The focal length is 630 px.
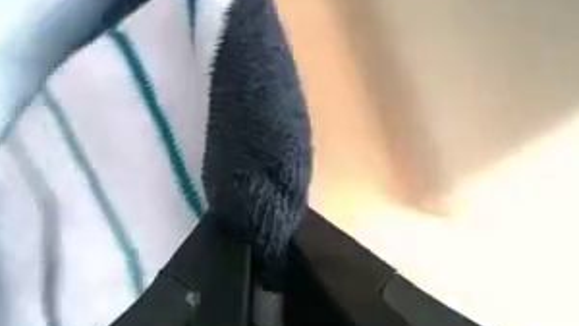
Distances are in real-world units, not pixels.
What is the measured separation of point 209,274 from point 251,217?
0.061 ft

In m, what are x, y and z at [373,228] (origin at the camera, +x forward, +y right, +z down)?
(0.292, 0.037, 0.029)

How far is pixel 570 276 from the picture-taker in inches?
13.34

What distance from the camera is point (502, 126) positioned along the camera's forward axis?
283 mm

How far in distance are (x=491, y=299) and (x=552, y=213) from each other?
7.6 cm

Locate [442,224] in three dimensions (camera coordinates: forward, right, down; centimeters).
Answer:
(31.3, 7.2, 2.9)

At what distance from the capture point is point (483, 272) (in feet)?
1.024

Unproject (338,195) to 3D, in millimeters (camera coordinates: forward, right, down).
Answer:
(291, 21, 14)

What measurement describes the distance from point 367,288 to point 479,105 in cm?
23.6

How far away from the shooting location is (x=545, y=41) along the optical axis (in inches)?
10.04

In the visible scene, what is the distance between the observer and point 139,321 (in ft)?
0.206

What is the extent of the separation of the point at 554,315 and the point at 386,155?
0.360 feet

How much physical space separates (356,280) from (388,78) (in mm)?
276

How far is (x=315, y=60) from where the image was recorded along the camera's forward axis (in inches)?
12.66

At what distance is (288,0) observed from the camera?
331 mm

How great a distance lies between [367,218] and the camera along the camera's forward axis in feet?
0.959

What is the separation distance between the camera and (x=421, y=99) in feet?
1.086
